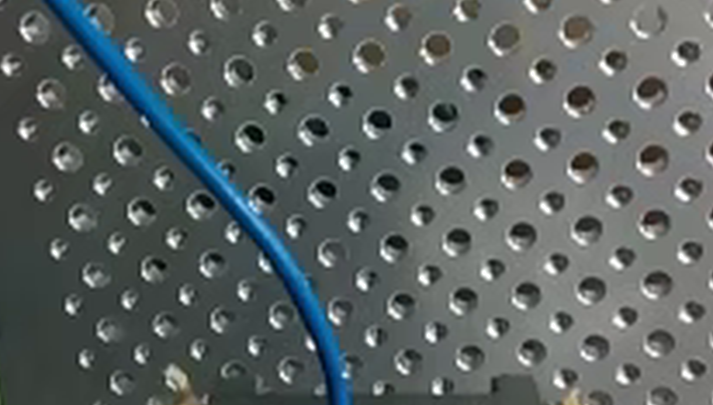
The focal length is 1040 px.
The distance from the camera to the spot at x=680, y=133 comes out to 311 mm.
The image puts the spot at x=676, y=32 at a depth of 303 mm.
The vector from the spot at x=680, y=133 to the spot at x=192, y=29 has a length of 148 mm.
